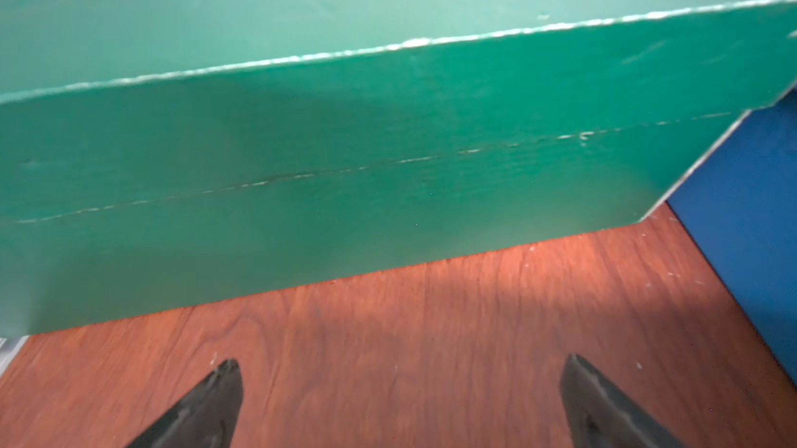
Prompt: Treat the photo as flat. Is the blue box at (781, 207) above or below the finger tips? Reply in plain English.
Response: In the photo, the blue box at (781, 207) is above the finger tips.

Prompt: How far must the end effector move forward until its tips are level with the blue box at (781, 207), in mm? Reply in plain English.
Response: Counting only the direction the gripper points, the blue box at (781, 207) is ahead of the jaw tips by 55 millimeters.

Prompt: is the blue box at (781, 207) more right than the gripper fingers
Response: Yes

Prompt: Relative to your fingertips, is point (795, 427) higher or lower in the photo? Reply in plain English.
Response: In the photo, point (795, 427) appears lower than the fingertips.

